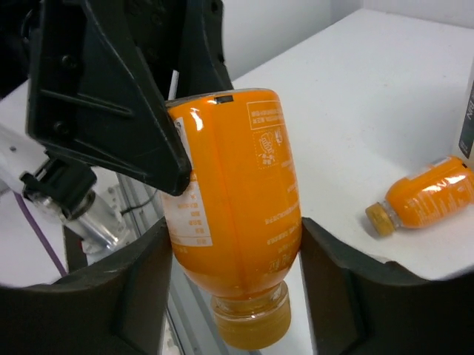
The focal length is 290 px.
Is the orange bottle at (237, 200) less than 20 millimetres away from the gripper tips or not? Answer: No
